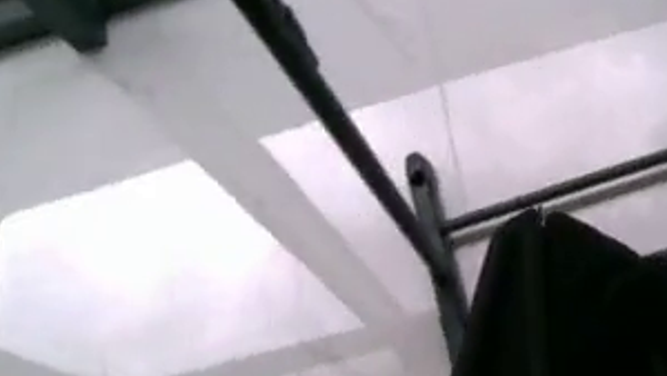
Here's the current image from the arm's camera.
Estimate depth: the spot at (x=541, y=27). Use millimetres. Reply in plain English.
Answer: From where the picture was taken, the spot at (x=541, y=27) is about 1136 millimeters away.
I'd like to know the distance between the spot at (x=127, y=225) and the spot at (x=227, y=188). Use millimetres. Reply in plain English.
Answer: Taking depth into account, the spot at (x=127, y=225) and the spot at (x=227, y=188) are 171 millimeters apart.
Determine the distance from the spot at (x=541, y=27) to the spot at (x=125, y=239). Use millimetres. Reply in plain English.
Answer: Straight-line distance, the spot at (x=541, y=27) to the spot at (x=125, y=239): 733 millimeters.
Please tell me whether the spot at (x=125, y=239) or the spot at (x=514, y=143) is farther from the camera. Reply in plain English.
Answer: Between the spot at (x=514, y=143) and the spot at (x=125, y=239), the one that lies farther from the camera is the spot at (x=125, y=239).
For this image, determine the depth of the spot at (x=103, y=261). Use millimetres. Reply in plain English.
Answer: The spot at (x=103, y=261) has a depth from the camera of 1204 millimeters.
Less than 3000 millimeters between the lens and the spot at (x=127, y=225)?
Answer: yes
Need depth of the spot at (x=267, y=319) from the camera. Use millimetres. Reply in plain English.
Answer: The distance between the camera and the spot at (x=267, y=319) comes out to 1043 millimeters.
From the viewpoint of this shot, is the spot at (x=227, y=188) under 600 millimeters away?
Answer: no
